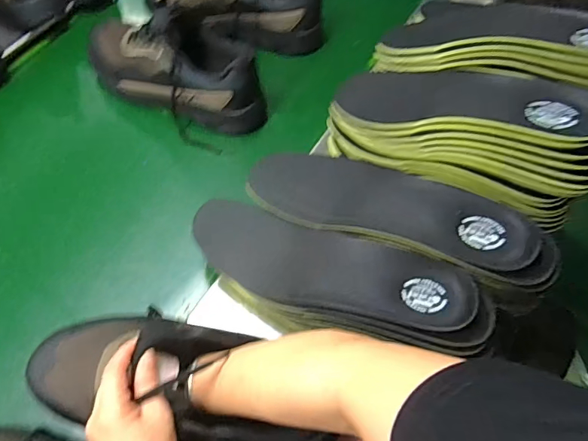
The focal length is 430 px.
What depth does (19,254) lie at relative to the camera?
1.865 ft

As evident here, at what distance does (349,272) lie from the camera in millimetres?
486

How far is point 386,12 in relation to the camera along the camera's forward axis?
121.0 centimetres

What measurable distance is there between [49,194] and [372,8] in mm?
1014

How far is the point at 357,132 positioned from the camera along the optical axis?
539 millimetres

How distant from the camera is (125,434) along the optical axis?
0.994 ft

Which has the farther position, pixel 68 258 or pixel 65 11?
pixel 65 11

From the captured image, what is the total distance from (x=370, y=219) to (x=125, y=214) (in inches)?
13.97

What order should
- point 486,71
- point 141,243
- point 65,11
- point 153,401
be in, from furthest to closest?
point 65,11 > point 141,243 > point 486,71 > point 153,401

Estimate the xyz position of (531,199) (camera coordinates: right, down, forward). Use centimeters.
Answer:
(25.4, -2.3, 49.3)

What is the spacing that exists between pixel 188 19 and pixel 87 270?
0.39 m

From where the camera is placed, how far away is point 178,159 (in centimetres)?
65.8

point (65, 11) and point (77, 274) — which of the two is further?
point (65, 11)

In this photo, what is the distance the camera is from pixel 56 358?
1.429 ft

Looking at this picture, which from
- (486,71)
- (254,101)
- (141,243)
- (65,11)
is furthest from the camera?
(65,11)

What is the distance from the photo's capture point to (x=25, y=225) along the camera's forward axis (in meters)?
0.59

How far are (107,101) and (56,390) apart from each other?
484 mm

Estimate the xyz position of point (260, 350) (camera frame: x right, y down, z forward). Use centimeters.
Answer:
(-2.8, 10.3, 34.1)

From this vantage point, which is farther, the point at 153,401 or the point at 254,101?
the point at 254,101

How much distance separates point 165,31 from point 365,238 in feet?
1.34

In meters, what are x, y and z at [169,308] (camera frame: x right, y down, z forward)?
(-0.169, 0.118, 0.564)

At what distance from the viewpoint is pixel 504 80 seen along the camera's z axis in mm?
529

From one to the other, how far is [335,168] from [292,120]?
0.502 ft
